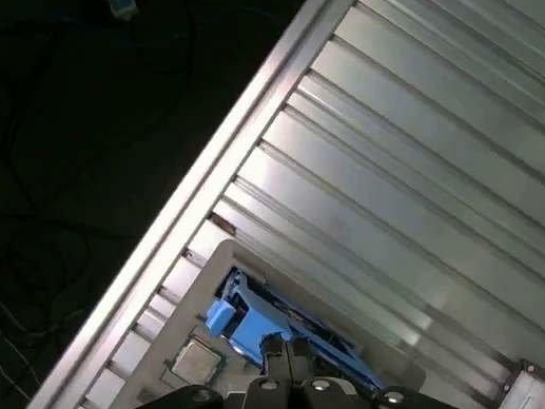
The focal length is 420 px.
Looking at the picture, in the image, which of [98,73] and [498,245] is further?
[98,73]

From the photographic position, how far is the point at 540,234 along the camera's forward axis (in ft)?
1.286

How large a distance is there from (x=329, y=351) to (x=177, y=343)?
15.5 cm

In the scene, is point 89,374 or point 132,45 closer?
point 89,374

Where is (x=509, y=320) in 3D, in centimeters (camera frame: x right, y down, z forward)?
(21.5, 10.6, 38.7)

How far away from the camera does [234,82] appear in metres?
1.198

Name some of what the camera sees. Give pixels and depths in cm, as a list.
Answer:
- pale grey holder [232,255]: 36.3 cm
- disk [245,320]: 21.5 cm
- square chip [192,361]: 34.7 cm

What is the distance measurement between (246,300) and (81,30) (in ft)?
3.965

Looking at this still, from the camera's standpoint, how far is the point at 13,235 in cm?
114.7

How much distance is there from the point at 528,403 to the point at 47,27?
1.319m

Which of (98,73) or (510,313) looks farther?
(98,73)

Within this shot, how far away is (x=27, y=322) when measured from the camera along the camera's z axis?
45.50 inches

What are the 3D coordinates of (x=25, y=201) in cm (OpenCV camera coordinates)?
(-70.1, -0.7, 114.7)

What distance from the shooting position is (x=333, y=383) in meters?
0.119

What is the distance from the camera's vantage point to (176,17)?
1.185m

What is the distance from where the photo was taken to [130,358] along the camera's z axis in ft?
1.191

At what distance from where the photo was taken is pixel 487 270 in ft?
1.272

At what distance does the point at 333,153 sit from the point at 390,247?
99 millimetres
